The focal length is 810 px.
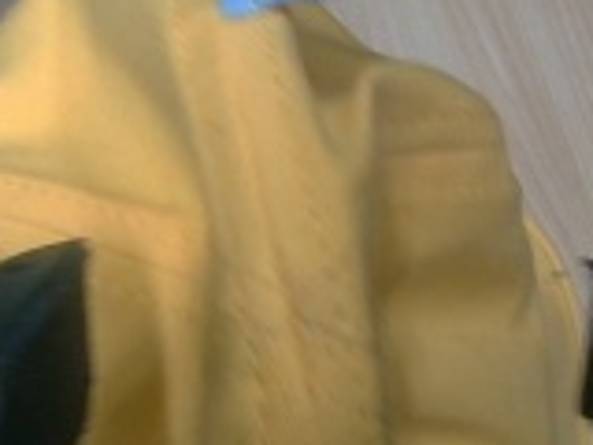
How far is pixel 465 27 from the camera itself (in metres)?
0.479

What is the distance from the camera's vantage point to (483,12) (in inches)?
19.11

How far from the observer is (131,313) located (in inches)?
4.51

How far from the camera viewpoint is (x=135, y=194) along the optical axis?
0.120 metres

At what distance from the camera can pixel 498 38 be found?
18.99 inches

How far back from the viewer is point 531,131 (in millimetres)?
468

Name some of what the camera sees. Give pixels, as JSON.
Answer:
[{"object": "hat", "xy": [272, 335]}]
